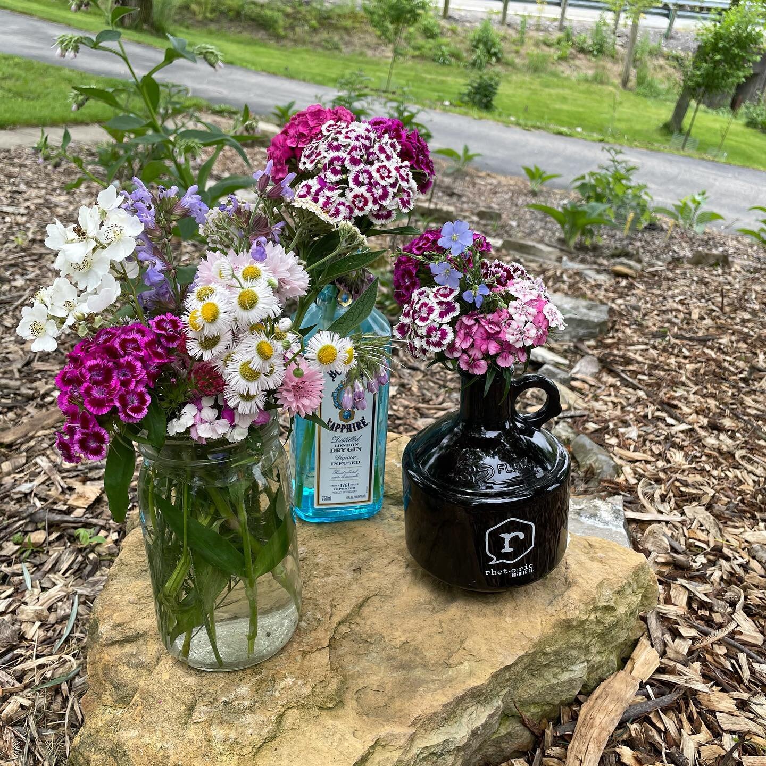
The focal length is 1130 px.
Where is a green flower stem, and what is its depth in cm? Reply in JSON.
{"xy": [250, 580], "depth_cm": 72.9}
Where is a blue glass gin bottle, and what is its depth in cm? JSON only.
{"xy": [348, 436], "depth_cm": 88.2}
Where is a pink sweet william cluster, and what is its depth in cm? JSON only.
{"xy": [469, 302], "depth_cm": 76.9}
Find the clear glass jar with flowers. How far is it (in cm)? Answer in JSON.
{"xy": [201, 391], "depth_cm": 65.1}
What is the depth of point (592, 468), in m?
1.20
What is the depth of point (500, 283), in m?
0.78
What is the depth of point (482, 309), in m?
0.77
